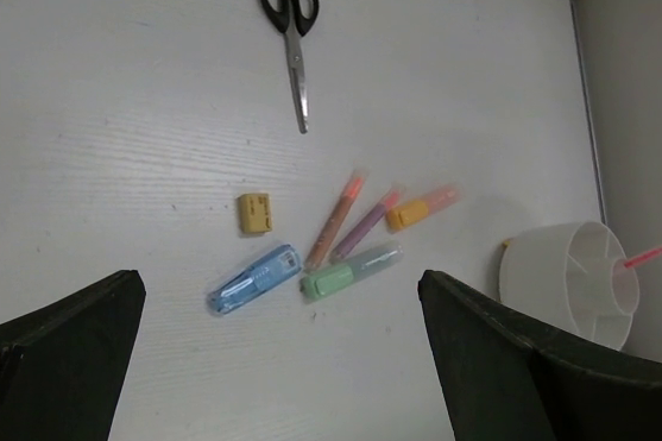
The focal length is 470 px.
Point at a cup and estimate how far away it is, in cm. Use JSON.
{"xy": [558, 282], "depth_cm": 47.5}
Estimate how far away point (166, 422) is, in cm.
33.3
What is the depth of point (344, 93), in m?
0.466
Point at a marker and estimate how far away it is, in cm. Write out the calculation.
Position in the image: (254, 279)
Edges: (209, 305), (299, 254)
Apparent size = √((299 − 209)² + (305 − 254)²) = 103 px
Actual size ≈ 8.6 cm
Depth = focal length × actual size / apparent size = 470 × 8.6 / 103 = 39.2 cm
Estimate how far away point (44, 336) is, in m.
0.093
